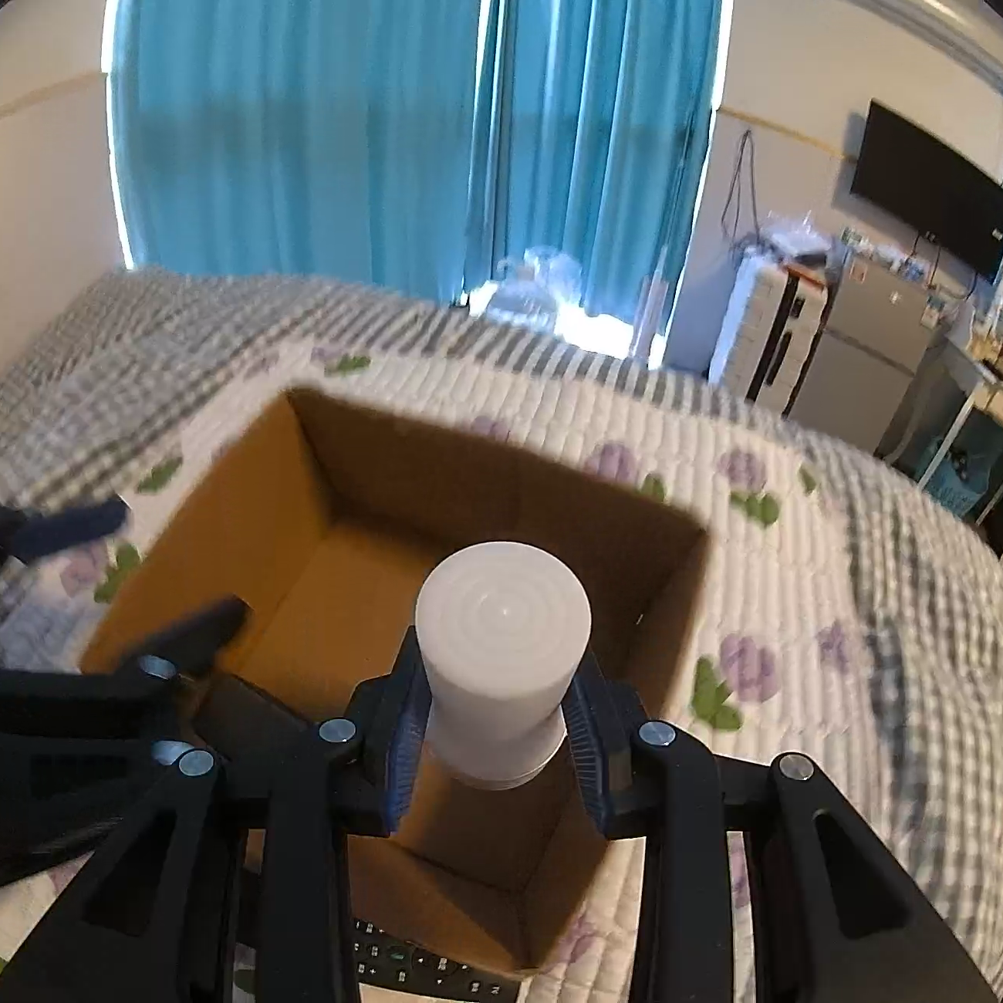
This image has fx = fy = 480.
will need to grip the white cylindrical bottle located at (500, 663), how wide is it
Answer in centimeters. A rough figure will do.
3 centimeters
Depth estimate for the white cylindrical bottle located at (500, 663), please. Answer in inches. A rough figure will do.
4 inches
